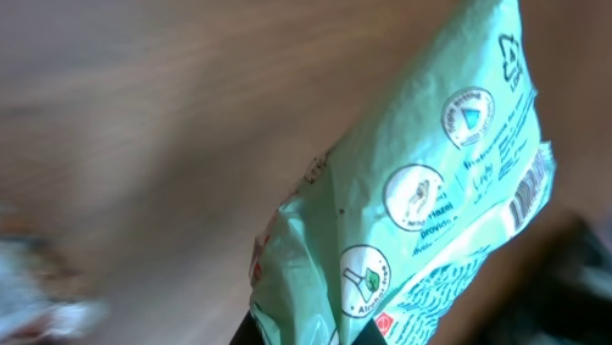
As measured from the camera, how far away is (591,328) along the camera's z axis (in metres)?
0.365

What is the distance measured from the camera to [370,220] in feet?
0.253

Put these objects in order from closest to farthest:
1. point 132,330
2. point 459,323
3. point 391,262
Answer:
point 391,262
point 132,330
point 459,323

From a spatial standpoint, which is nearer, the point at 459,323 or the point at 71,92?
the point at 71,92

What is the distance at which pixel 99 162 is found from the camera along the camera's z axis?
0.223 m

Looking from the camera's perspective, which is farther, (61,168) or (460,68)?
(61,168)

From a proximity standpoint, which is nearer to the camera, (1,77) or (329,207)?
(329,207)

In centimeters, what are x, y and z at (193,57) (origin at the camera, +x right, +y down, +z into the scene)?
(-7.0, -7.1, 24.8)

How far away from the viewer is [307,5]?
28.9 cm

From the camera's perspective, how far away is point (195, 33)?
0.248 metres

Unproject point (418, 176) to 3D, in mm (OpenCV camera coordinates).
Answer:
(23, 1, 80)

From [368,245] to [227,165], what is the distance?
19.9 cm

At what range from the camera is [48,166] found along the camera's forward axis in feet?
0.688

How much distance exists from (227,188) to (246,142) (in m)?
0.034

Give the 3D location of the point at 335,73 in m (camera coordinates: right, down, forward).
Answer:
(0.023, -0.076, 0.306)

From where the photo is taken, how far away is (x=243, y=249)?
0.274m

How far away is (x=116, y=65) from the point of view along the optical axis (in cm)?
22.5

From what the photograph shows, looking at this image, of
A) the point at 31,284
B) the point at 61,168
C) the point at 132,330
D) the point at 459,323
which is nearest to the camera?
the point at 31,284

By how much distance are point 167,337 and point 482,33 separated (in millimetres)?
247

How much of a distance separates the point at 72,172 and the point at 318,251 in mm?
192

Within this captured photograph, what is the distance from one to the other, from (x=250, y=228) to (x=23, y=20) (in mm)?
174

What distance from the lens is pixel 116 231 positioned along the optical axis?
229mm

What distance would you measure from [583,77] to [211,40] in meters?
0.497
